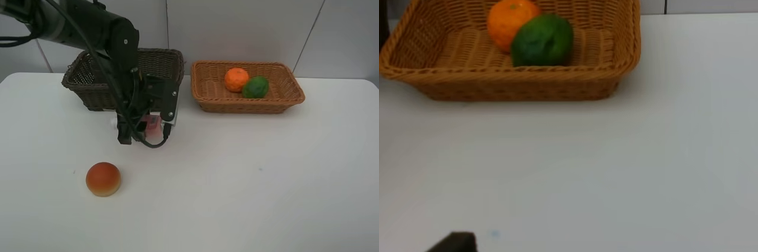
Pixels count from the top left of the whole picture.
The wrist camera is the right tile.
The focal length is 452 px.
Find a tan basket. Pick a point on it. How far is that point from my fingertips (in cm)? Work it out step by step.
Where the fingertips would meet: pixel (628, 247), depth ~ 12.0 cm
Tan basket: pixel (631, 22), depth ~ 56.5 cm
Forward = object depth - fingertip depth = 56.5 - 12.0 = 44.5 cm
Right of the fingertips ~ 1.3 cm
Down from the fingertips ~ -16.9 cm
Total distance = sqrt(forward**2 + right**2 + down**2) = sqrt(44.5**2 + 1.3**2 + (-16.9)**2) = 47.6 cm
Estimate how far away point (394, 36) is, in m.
0.549
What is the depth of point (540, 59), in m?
0.526
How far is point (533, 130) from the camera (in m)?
0.521
